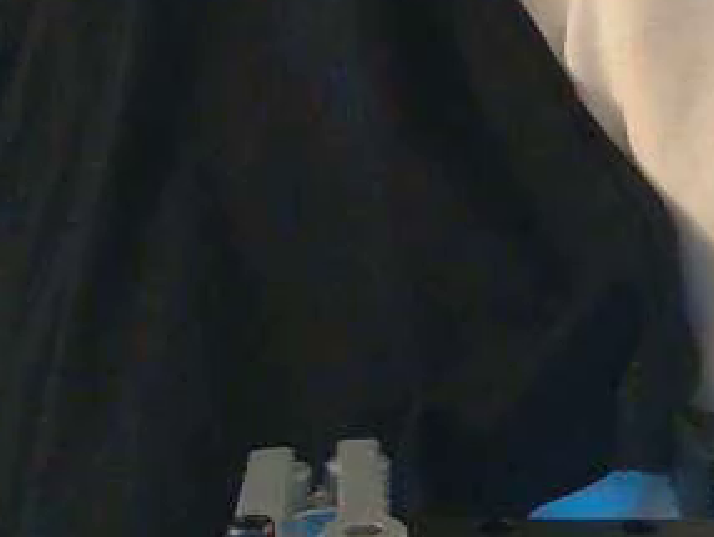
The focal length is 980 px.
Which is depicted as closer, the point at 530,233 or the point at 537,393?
the point at 537,393

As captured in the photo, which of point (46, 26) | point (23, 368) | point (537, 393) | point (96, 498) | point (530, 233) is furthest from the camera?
point (46, 26)

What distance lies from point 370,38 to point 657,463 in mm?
144

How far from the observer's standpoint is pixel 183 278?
0.283 m

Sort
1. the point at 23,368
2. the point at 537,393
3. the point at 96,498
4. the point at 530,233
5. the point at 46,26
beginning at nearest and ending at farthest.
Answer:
the point at 537,393, the point at 530,233, the point at 96,498, the point at 23,368, the point at 46,26

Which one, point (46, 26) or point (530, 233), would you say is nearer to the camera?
point (530, 233)

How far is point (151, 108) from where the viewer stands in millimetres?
321

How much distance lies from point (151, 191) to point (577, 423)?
0.529 feet

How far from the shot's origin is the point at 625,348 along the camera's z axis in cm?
20.5

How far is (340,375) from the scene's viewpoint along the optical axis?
241 millimetres

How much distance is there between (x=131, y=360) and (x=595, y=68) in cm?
14.8

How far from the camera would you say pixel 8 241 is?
13.61 inches

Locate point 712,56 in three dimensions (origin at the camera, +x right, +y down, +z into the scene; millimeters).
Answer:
(83, -49, 217)

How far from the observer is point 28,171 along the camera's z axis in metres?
0.360

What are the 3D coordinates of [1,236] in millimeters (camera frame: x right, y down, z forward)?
(-119, -12, 350)

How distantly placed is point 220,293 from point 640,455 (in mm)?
128

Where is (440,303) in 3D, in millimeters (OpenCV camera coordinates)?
(20, 8, 231)

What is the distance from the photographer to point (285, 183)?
0.279 meters

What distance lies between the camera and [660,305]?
20.2 cm

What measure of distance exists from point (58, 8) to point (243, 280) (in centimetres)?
17.8

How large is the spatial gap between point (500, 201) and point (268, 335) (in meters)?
0.070

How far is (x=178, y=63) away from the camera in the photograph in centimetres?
32.5
